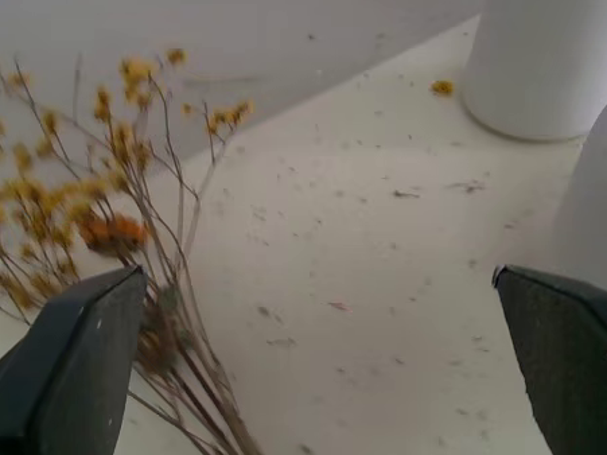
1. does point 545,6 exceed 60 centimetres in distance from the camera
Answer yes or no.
no
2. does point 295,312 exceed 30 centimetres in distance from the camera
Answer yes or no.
no
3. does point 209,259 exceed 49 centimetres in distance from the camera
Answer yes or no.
no
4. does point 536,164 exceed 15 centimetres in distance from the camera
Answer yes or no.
yes
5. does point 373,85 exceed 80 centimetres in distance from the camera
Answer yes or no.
no
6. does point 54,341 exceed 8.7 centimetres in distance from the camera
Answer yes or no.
no
